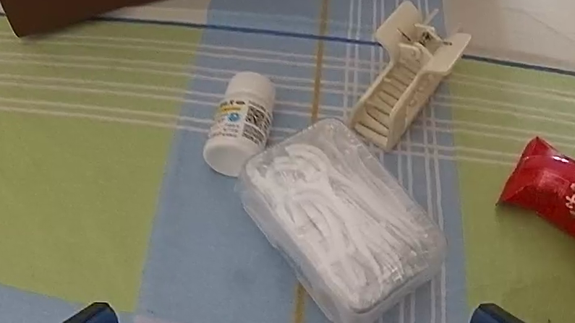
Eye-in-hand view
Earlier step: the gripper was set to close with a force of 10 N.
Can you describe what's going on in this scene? A few small items are spread out on a blue and green cloth with white and yellow stripes. There is a clear container full of thin white pieces, a white object with a printed label, a cream-coloured plastic piece with ridges, and something red at the side. Dark tips, probably of a gripper, poke in at the two bottom corners.
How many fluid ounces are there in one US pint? There are 16 US fluid ounces in one US pint.
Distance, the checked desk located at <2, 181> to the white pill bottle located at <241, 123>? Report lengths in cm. 13
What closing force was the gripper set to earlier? The gripper was set to close with a force of 10 N.
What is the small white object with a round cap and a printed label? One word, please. Bottle
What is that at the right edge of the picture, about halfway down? A shiny red packet
